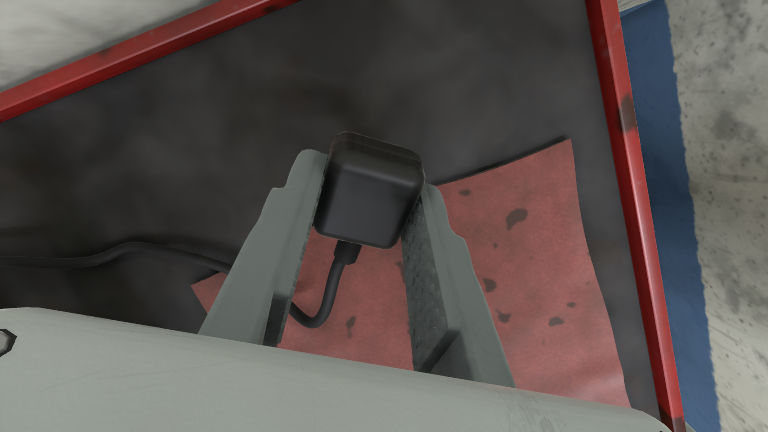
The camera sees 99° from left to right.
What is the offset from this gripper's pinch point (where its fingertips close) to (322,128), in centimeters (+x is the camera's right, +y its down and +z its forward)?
(-2.7, -3.2, 4.1)

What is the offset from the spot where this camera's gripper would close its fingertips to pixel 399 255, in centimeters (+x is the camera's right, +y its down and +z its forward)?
(1.7, 4.2, 5.6)

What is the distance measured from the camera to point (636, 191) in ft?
0.604

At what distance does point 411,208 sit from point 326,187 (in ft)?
0.106

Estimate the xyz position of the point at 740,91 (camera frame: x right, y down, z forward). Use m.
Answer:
(0.807, -0.282, 0.742)

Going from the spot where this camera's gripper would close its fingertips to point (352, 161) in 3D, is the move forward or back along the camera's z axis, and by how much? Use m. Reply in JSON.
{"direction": "back", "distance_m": 0.035}

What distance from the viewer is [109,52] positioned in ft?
0.552

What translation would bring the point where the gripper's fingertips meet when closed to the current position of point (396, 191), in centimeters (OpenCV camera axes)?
(1.2, 0.9, -2.9)

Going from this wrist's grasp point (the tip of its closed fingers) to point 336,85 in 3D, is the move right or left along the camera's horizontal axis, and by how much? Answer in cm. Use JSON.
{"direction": "left", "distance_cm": 1.9}

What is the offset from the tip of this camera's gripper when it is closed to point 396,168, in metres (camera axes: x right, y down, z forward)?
(0.012, 0.001, -0.032)

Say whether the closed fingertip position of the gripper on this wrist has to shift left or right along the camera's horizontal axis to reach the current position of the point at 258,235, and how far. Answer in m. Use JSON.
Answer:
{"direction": "left", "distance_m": 0.022}

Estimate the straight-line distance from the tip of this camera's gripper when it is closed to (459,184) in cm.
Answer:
6.7

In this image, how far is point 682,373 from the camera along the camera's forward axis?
127.1 cm

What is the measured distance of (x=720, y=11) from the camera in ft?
2.390

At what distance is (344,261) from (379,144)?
5.3 cm

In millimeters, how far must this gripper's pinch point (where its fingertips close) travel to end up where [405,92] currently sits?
66

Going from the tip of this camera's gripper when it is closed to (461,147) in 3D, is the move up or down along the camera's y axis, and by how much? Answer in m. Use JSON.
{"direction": "up", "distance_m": 0.022}

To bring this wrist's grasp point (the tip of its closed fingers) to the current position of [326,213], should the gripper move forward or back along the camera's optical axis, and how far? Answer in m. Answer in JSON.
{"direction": "back", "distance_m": 0.024}

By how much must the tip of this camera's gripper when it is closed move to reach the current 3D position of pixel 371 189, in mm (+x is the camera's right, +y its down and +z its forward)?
(3, 8, -30)

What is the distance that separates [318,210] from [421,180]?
4.0 cm
